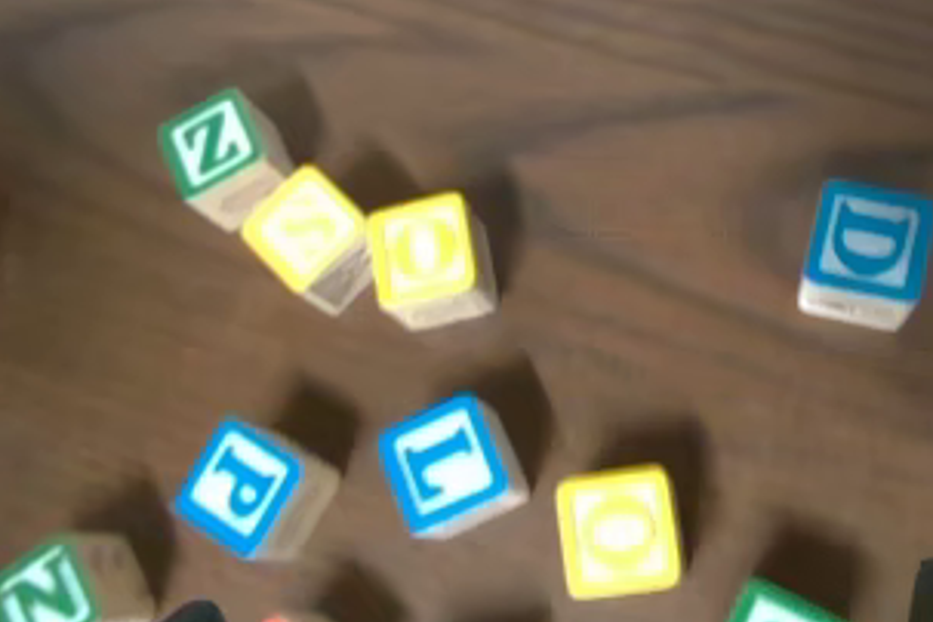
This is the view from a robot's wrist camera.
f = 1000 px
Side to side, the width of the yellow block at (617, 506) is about 0.03 m.
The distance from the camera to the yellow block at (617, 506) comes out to 0.26 m.
